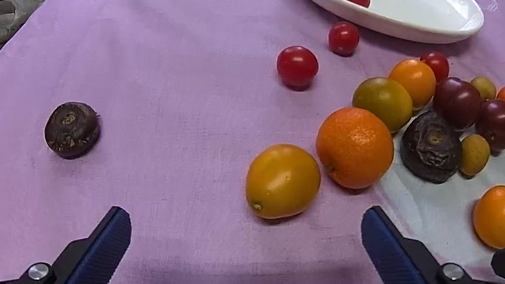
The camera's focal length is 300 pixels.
[request] Is the red cherry tomato at (296,64) less than 2cm wide?
[reply] No
[request] camera-relative depth of the red cherry tomato at (296,64) versus the white plate at (416,3): farther or closer?
[reply] closer
[request] Picture the camera frozen in place: which way must the white plate at (416,3) move to reach the horizontal centre of the image?
[reply] left
[request] right or left: where does the white plate at (416,3) have to go to get to the red cherry tomato at (296,64)?
[reply] left
[request] Using the red cherry tomato at (296,64) as the anchor, which vertical direction in the image is the white plate at (416,3)? Answer up or down.
[reply] up
